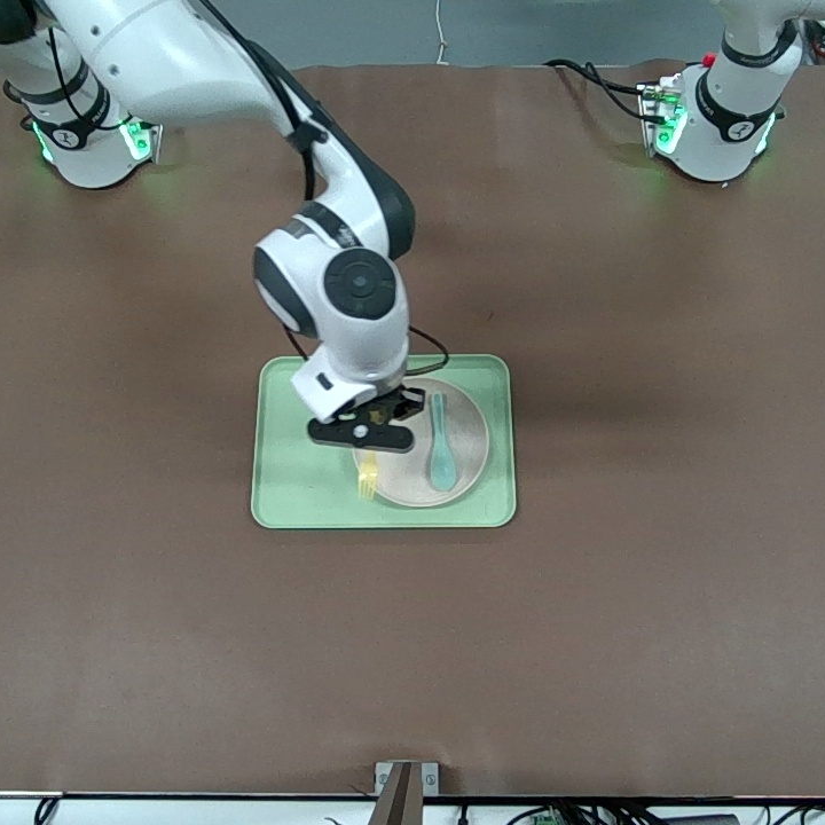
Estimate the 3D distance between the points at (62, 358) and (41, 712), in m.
0.52
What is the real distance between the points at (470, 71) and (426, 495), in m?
0.80
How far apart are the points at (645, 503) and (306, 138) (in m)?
0.70
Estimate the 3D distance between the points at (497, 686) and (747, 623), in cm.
35.3
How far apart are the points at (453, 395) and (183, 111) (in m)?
0.58
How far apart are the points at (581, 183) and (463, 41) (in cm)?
144.5
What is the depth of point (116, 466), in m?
1.13
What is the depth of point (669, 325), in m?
1.19
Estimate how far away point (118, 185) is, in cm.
130.4
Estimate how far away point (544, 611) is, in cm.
103.9
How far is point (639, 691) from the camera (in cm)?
99.9
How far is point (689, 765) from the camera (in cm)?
96.7
